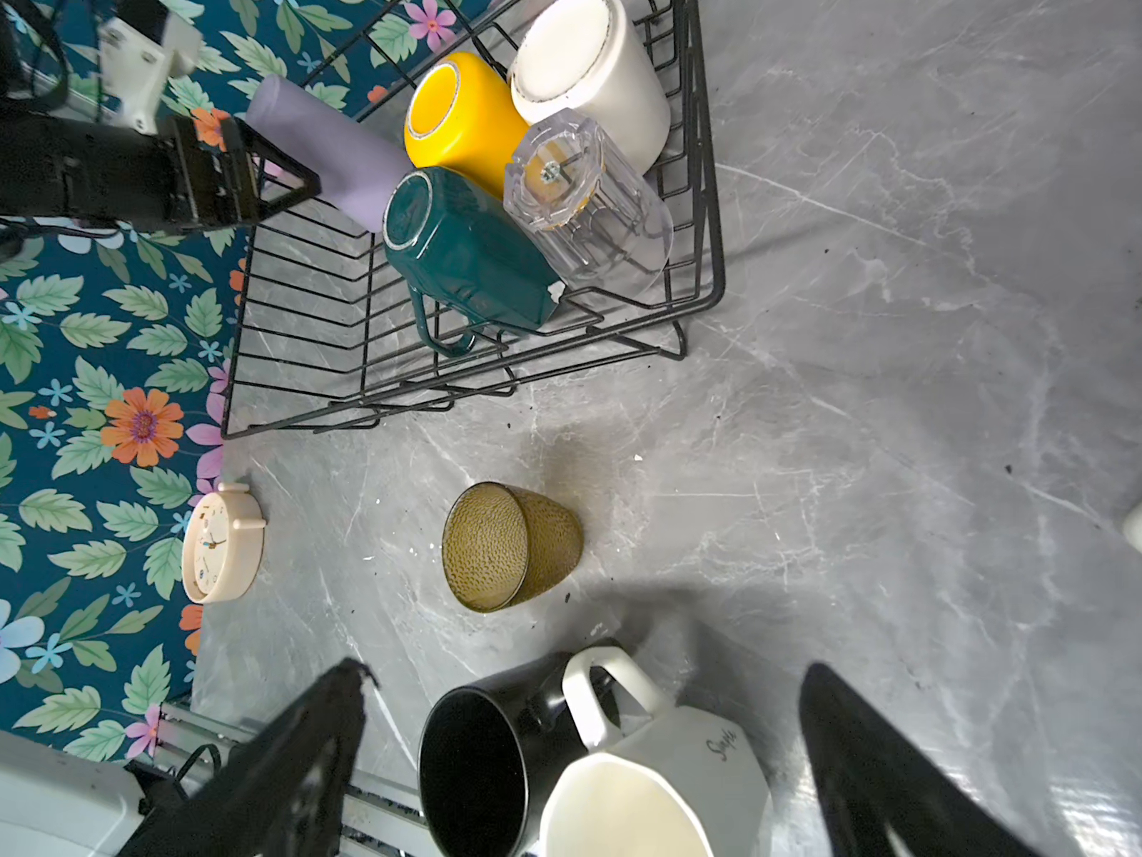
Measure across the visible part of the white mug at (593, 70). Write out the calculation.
Physical span ≈ 10.2 cm
Opposite edges: (523, 39), (669, 105)
Span in pixels = sqrt((669 - 523)^2 + (105 - 39)^2) = 160 px
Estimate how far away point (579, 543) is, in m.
0.340
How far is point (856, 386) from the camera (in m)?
0.271
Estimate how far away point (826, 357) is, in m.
0.281
